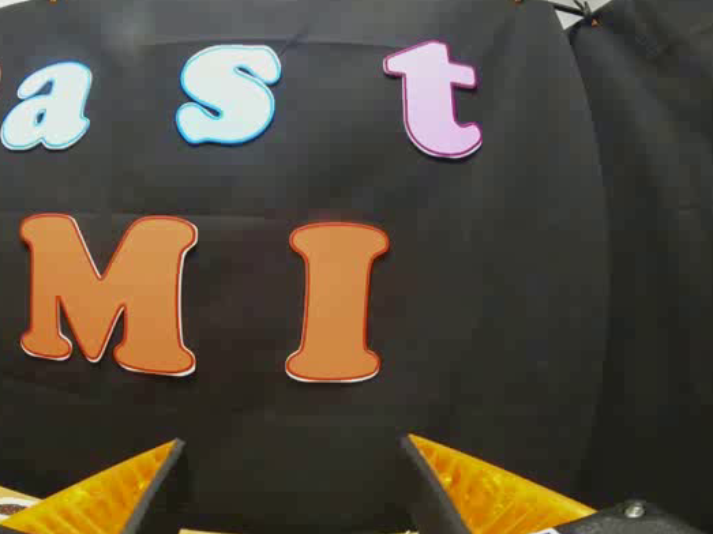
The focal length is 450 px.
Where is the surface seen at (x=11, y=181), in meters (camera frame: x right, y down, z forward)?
(-0.675, -0.190, 0.654)

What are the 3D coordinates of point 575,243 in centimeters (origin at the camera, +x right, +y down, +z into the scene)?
(44.0, -4.9, 79.6)

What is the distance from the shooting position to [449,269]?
29.89 inches

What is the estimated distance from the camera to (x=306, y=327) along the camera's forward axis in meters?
0.723

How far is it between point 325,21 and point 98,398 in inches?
37.39

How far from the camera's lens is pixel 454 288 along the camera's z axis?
0.759m

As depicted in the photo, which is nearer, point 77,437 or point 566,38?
point 77,437

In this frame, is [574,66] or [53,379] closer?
[53,379]

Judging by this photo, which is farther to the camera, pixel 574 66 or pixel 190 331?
pixel 574 66

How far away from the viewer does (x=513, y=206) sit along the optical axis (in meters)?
0.785

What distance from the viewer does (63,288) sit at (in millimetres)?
666

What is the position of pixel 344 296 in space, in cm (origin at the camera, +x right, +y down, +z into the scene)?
(-2.0, 5.6, 73.3)

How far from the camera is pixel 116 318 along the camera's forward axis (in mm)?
680

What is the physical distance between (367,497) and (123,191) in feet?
2.572

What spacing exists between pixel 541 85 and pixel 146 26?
2.820 ft

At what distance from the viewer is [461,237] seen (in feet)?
2.512

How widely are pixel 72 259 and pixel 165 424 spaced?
1.251 feet

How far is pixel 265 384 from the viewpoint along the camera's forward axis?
70.9 cm

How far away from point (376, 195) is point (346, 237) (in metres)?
0.100

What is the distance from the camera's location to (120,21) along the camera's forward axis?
699 mm

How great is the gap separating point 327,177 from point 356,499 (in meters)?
0.669
